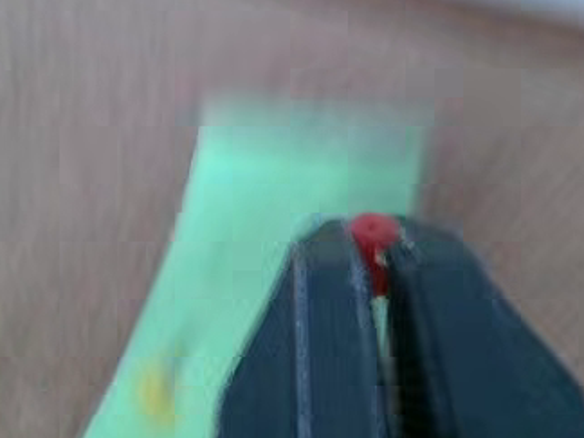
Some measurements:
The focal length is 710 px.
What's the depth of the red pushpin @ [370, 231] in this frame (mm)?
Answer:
93 millimetres
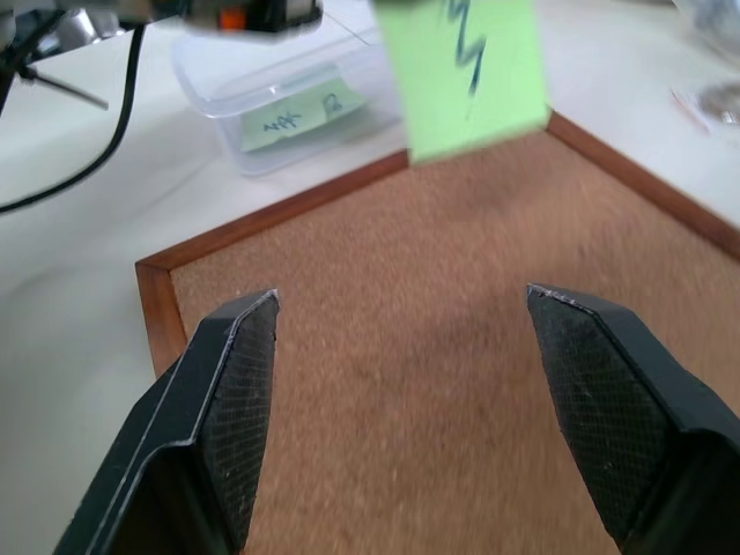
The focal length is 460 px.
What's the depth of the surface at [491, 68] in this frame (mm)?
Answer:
164 millimetres
